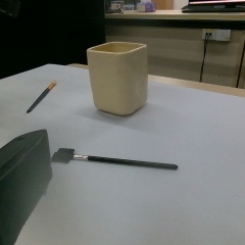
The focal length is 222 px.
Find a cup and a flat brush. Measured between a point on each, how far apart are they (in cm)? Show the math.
Cup: pixel (118, 78), depth ≈ 34.7 cm
Flat brush: pixel (126, 162), depth ≈ 28.2 cm
Offset in the image plane ≈ 12.1 cm
Depth offset = 34.7 − 28.2 = 6.5 cm
Straight-line distance = √(offset in the image plane² + depth offset²) = √(12.1² + 6.5²) = 13.7 cm
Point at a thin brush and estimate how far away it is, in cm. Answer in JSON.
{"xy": [41, 96], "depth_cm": 48.4}
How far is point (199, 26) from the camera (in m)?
1.105
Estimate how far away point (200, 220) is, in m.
0.207
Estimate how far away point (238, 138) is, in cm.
32.3
